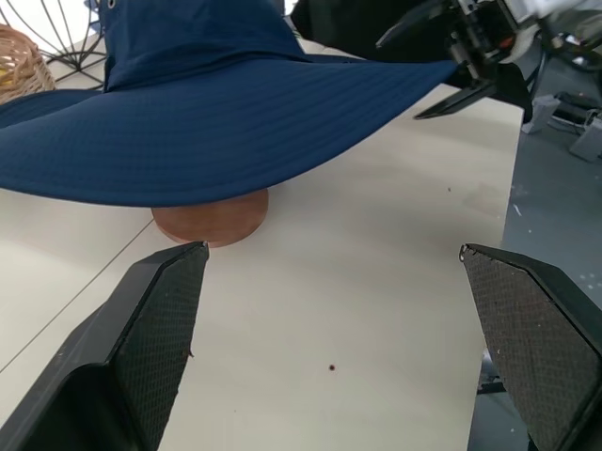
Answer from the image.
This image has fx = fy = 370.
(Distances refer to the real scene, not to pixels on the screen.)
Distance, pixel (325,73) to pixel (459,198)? around 31.6 centimetres
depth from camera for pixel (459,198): around 48.3 centimetres
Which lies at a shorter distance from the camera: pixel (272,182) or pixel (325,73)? pixel (272,182)
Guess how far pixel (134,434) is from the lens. around 6.4 centimetres
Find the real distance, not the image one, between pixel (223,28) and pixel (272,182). around 15.4 centimetres
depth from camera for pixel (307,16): around 78.7 centimetres
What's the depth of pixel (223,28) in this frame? around 27.0 centimetres
